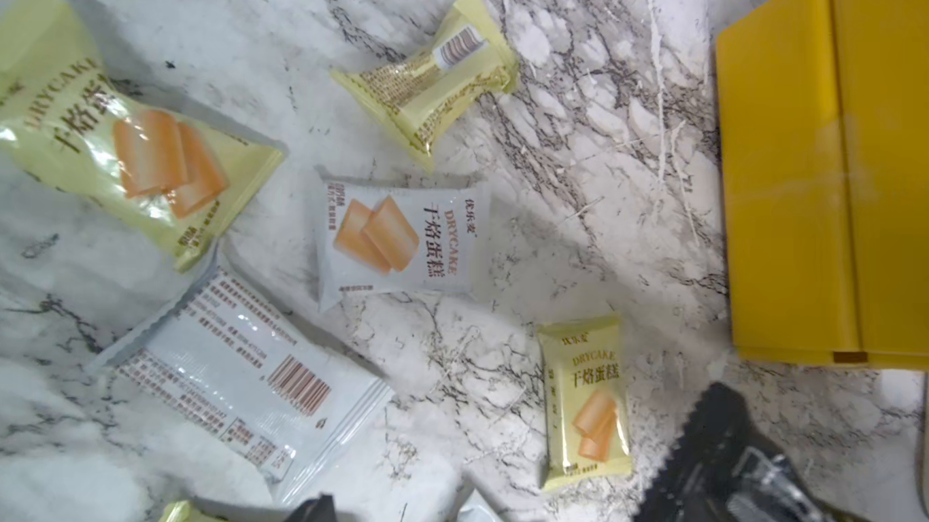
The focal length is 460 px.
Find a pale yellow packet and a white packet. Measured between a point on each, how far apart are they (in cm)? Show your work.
Pale yellow packet: at (422, 91), depth ~ 19.2 cm
White packet: at (281, 397), depth ~ 16.6 cm
Offset across the image ~ 12.3 cm
Depth offset = 19.2 - 16.6 = 2.6 cm
Total distance = sqrt(offset across the image**2 + depth offset**2) = sqrt(12.3**2 + 2.6**2) = 12.6 cm
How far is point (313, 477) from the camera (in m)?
0.18
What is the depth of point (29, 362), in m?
0.14
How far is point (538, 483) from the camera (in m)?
0.23
